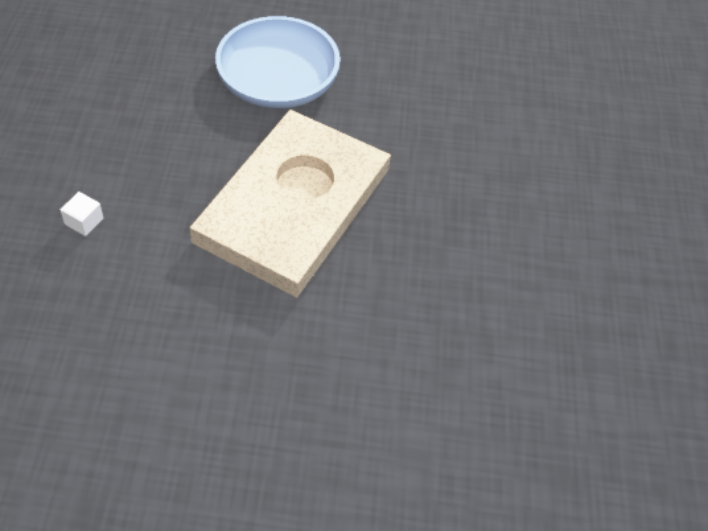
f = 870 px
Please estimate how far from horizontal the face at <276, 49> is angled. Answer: 0 degrees
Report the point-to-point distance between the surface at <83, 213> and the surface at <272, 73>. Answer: 20.8 cm
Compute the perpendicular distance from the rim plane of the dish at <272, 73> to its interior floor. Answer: 1.3 cm
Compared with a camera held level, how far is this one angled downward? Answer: 55 degrees
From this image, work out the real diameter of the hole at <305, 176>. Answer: 4.2 cm
